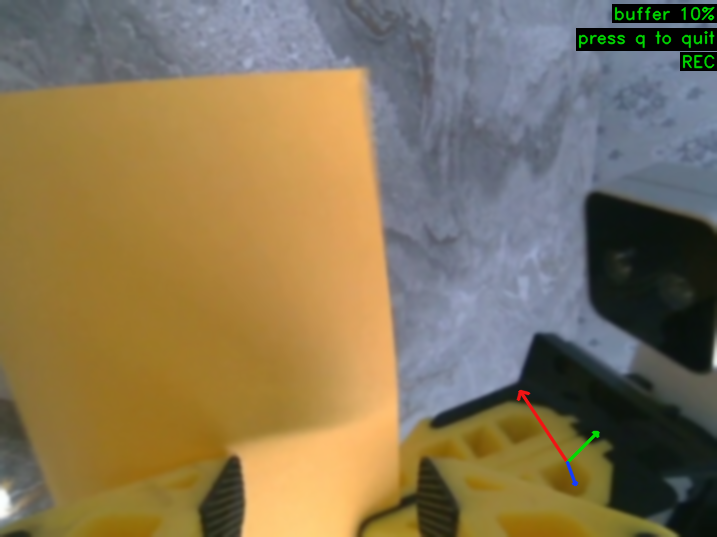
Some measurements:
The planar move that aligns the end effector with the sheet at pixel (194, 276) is 2.4 cm to the left and 3.8 cm up.
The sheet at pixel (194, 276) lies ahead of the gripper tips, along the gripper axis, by 1.0 cm.
